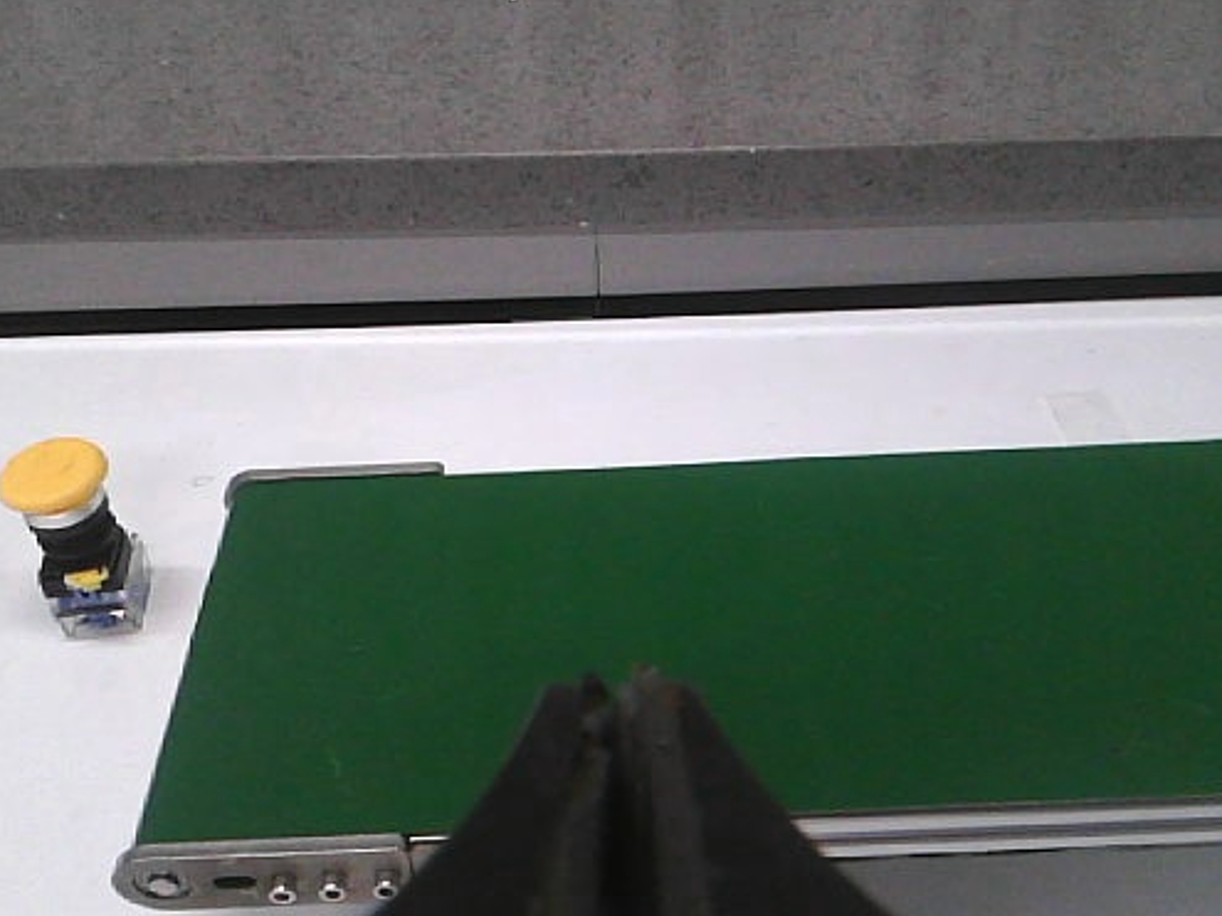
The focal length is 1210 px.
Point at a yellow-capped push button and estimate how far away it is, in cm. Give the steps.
Position in the image: (55, 477)
Edge pixels: (1, 476), (104, 476)
Apparent size = 104 − 1 = 103 px
Physical size ≈ 3.7 cm
Depth = focal length × physical size ÷ apparent size = 1210 × 3.7 ÷ 103 = 43.5 cm
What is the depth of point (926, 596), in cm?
39.7
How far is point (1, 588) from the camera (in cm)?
50.5
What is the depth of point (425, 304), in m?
0.64
